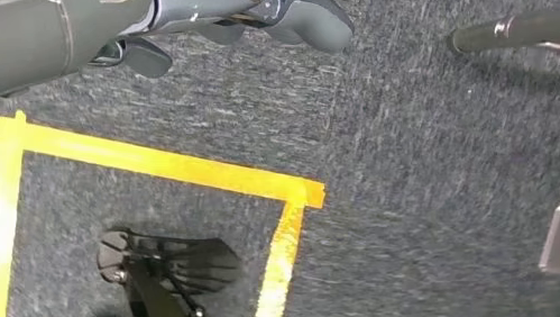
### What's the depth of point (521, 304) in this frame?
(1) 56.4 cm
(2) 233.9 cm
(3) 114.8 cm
1

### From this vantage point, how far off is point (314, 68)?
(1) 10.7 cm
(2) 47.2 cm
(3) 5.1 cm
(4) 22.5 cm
2

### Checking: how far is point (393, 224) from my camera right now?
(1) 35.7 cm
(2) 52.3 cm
2

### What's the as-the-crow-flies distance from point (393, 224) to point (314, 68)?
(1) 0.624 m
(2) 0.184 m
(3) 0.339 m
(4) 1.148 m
2

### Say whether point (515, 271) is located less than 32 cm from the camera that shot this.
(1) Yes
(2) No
2

